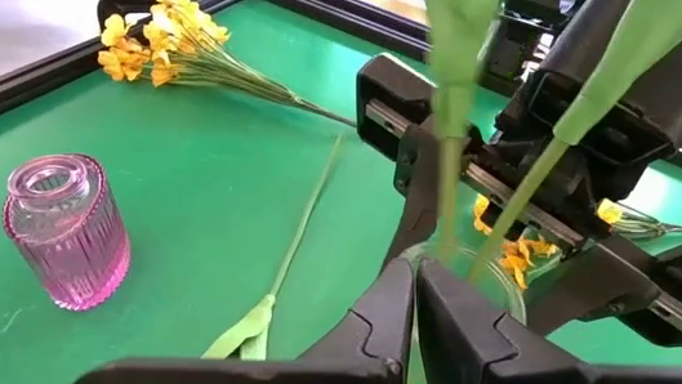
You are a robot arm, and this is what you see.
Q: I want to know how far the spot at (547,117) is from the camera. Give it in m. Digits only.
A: 0.145
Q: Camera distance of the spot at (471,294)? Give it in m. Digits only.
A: 0.081
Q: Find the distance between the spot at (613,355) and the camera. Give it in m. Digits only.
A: 0.291
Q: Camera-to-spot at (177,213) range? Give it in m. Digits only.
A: 0.326
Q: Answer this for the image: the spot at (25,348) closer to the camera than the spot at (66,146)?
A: yes
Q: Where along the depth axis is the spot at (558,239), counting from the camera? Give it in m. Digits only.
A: 0.167
